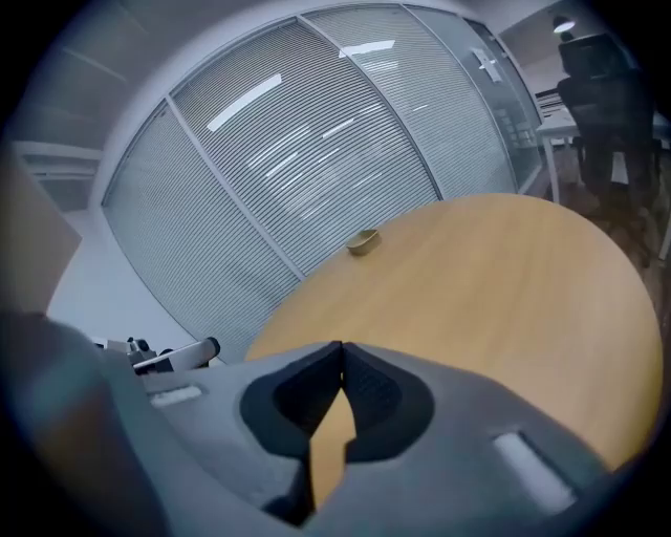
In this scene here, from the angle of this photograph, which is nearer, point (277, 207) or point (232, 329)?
point (277, 207)

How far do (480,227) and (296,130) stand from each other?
3.508 feet

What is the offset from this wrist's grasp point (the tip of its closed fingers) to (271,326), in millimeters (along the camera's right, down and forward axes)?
(-283, 213, 538)

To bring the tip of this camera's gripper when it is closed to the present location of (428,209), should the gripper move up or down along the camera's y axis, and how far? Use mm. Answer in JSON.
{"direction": "up", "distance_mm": 302}

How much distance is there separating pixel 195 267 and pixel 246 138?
94.0cm

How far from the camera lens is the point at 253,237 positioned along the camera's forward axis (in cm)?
93.3

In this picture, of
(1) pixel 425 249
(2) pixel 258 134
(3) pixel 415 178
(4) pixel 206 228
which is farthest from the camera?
(3) pixel 415 178

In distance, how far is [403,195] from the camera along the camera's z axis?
1.01 m

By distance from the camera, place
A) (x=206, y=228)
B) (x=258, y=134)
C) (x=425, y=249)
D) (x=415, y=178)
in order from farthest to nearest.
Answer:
(x=415, y=178)
(x=206, y=228)
(x=258, y=134)
(x=425, y=249)

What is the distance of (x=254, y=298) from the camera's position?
3.465 feet

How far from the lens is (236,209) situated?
86.4cm

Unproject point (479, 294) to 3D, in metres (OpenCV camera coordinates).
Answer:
(0.239, 0.046, 0.210)

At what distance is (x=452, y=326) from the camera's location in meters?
0.21

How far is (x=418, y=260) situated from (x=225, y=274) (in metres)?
1.15

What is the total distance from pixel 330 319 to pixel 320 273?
0.40 m

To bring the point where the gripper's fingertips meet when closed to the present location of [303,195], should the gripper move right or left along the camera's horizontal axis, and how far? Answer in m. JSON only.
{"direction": "left", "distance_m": 0.198}

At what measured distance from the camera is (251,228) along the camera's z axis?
2.999 ft

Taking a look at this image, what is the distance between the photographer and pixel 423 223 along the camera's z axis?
1.766ft

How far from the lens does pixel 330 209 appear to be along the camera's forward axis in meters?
0.97

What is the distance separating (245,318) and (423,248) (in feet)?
4.10

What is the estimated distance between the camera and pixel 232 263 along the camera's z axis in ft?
3.15

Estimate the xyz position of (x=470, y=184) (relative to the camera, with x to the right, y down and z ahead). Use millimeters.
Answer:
(1155, -715, 1041)

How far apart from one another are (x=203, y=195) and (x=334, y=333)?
1134 millimetres

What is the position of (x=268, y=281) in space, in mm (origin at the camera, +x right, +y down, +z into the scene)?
(-467, 104, 1036)

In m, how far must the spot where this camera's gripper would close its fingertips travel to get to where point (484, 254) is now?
0.35

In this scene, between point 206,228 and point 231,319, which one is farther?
point 231,319

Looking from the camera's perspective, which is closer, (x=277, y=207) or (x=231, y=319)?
(x=277, y=207)
